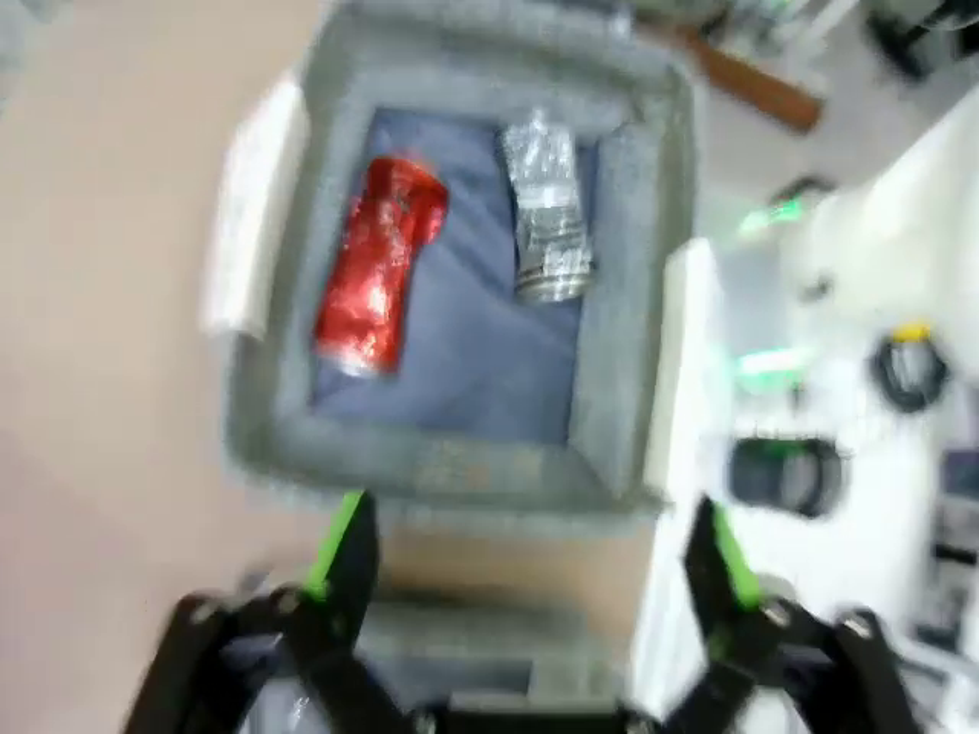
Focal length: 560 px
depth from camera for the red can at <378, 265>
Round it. 12 in
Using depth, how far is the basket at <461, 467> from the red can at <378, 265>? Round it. 5 in
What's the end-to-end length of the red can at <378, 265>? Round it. 5 in
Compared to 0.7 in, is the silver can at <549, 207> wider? yes
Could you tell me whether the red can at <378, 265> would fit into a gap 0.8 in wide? no
